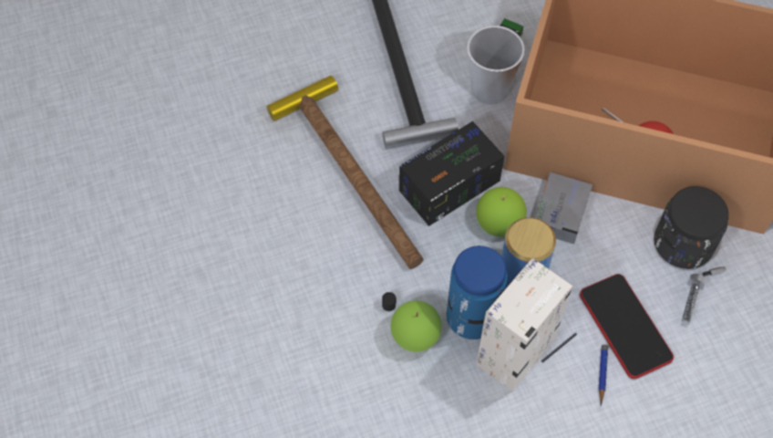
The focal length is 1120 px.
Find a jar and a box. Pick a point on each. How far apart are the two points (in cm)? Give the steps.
Jar: at (474, 289), depth: about 139.0 cm
Box: at (563, 205), depth: about 158.5 cm
Offset in the image plane: about 17.7 cm
Depth offset = 158.5 - 139.0 = 19.5 cm
Straight-line distance = sqrt(offset in the image plane^2 + depth offset^2) = sqrt(17.7^2 + 19.5^2) = 26.3 cm
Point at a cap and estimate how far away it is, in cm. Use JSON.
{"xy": [388, 301], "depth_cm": 152.1}
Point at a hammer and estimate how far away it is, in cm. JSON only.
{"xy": [407, 89], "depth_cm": 169.0}
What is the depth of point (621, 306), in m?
1.53
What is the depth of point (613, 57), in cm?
174.9
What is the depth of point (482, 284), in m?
1.39
